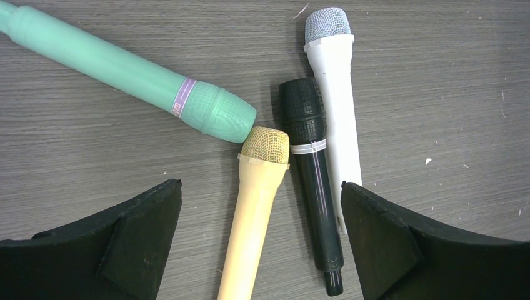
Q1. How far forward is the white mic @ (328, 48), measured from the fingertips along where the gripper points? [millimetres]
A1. 156 mm

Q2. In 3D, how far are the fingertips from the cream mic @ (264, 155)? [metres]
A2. 0.092 m

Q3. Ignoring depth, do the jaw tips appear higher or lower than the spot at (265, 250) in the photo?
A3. Higher

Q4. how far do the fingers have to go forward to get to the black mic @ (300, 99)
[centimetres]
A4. 11.7 cm

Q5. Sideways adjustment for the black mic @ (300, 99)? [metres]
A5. Right 0.036 m

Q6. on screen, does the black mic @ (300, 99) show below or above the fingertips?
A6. Above

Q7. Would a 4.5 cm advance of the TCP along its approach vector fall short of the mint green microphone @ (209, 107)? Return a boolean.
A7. True

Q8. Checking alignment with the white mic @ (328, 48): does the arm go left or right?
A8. Right

